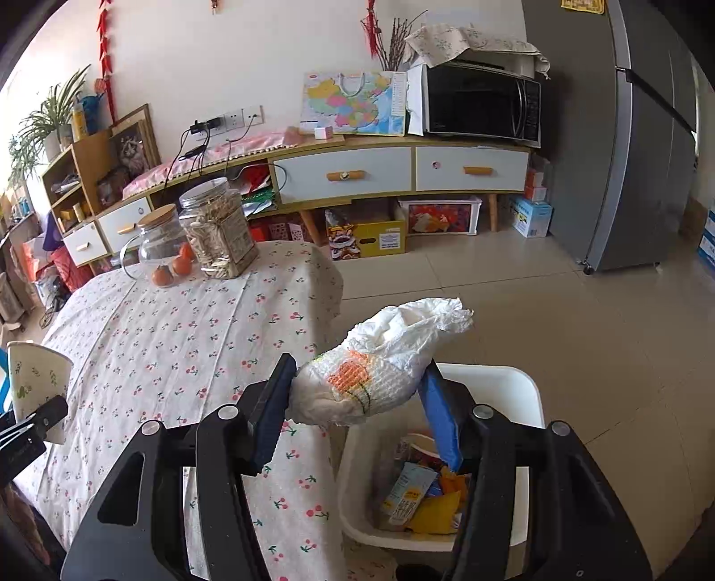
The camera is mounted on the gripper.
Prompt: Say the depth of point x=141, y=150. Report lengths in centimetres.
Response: 88.3

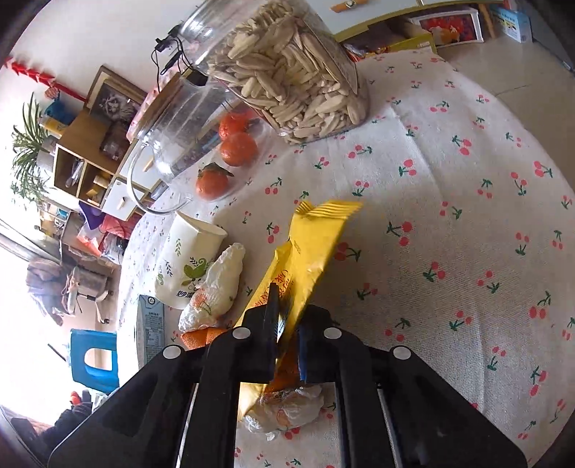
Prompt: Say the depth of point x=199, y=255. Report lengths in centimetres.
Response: 16.8

